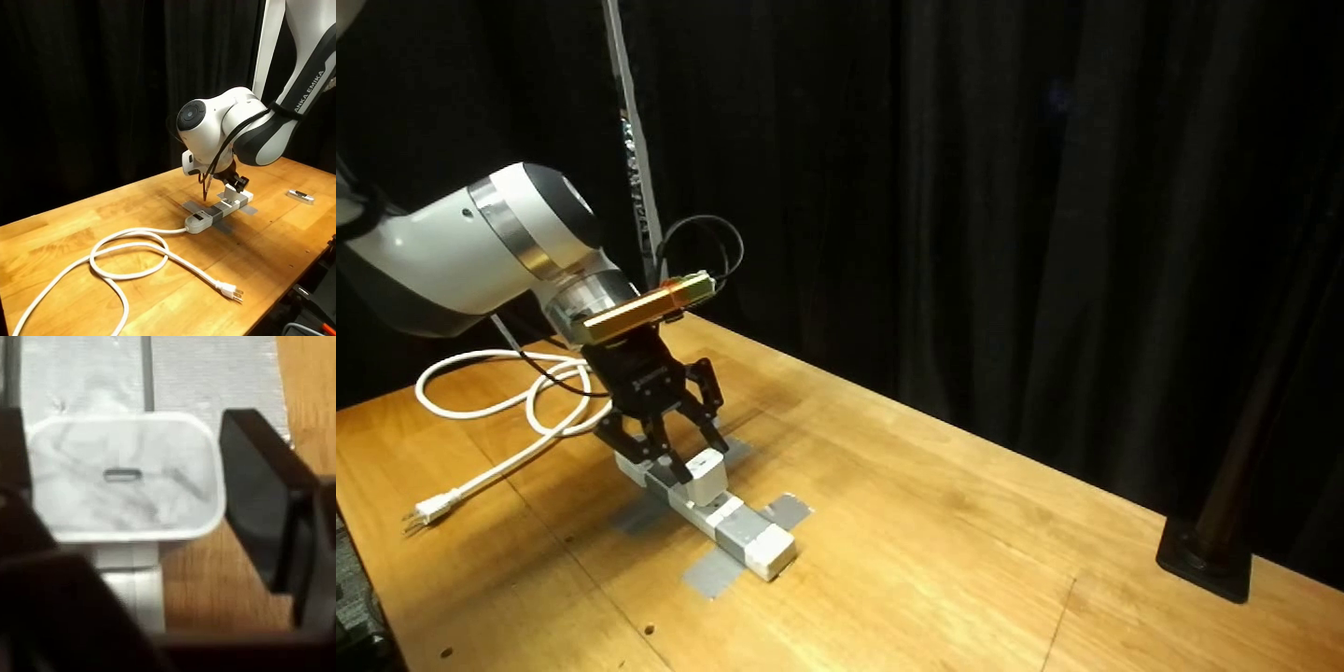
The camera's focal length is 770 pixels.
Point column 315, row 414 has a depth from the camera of 27.5 centimetres.
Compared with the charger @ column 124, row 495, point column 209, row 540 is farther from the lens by 9.7 centimetres.
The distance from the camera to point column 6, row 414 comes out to 15.9 centimetres.
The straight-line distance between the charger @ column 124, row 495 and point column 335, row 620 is 6.3 centimetres.
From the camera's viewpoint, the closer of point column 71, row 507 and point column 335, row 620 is point column 335, row 620.
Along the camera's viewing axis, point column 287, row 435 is 27.1 centimetres out.
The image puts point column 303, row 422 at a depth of 27.4 centimetres.
